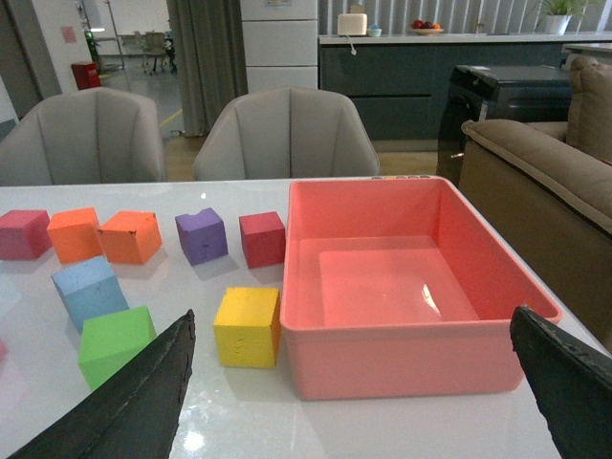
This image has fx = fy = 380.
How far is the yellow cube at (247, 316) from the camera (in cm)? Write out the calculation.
Physical size ≈ 8.6 cm
Opposite edges: (247, 287), (247, 367)
Size in pixels = 367 - 287 = 80 px
Depth = focal length × physical size / size in pixels = 380 × 8.6 / 80 = 40.9 cm
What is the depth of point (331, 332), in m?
0.317
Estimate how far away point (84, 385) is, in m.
0.399
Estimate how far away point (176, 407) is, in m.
0.088
